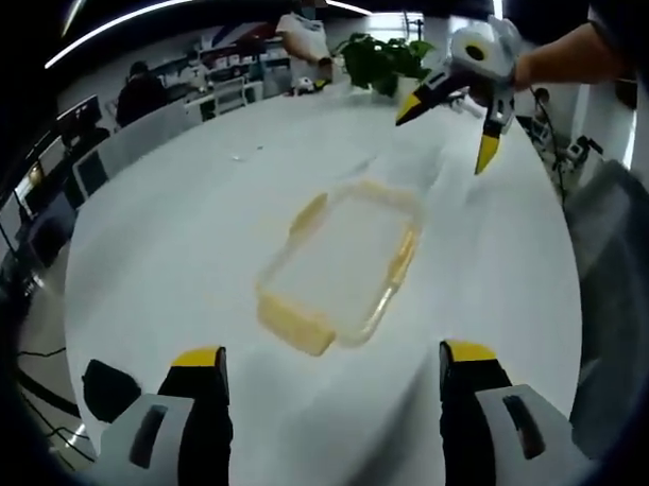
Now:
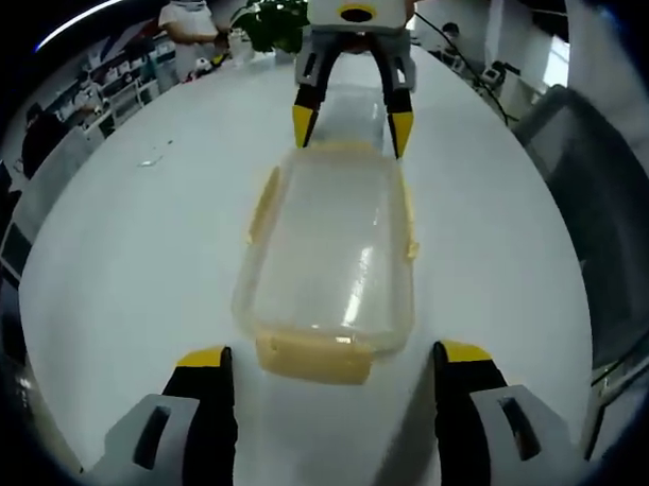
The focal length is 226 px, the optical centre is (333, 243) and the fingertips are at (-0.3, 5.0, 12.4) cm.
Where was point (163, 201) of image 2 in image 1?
[240, 190]
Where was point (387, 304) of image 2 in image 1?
[365, 308]
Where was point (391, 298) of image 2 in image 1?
[370, 306]
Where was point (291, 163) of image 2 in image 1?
[341, 195]
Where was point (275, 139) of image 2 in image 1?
[340, 168]
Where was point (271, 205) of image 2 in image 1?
[314, 219]
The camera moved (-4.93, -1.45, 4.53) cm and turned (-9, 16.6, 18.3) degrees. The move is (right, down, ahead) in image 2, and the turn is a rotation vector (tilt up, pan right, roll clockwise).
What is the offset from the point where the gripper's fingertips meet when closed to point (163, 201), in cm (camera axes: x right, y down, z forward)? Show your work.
In image 1: (240, 190)
Lens distortion: too large to triangulate
Estimated depth ≈ 19.2 cm
Right of the camera ≈ -18.7 cm
Down from the camera ≈ -4.7 cm
From the fingertips = (right, down, depth) − fingertips = (-18.7, -4.7, 19.2) − (-0.3, 5.0, 12.4) = (-18.4, -9.7, 6.8) cm
Would the fingertips close on that exact spot? no
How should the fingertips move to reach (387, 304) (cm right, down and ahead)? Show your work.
In image 1: (365, 308)
Lens distortion: small
With the camera's turn undone = (365, 308) rotated by (9, -16.6, -18.3) degrees = (313, 268)
Parallax in x = 313 − 387 = -74 px
Pixels from centre = 313 − 333 = -20 px
Depth = (focal length × move right − pixels from centre × move ahead) / parallax = (226 × (-4.93) − (-20) × 4.53) / (-74) = (-1114.18 − (-90.6)) / (-74) = -1023.58 / (-74) = 13.8 cm
Right of the camera ≈ 3.4 cm
Down from the camera ≈ 3.9 cm
From the fingertips = (right, down, depth) − fingertips = (3.4, 3.9, 13.8) − (-0.3, 5.0, 12.4) = (3.7, -1.1, 1.4) cm
Would the fingertips close on that exact spot? maybe
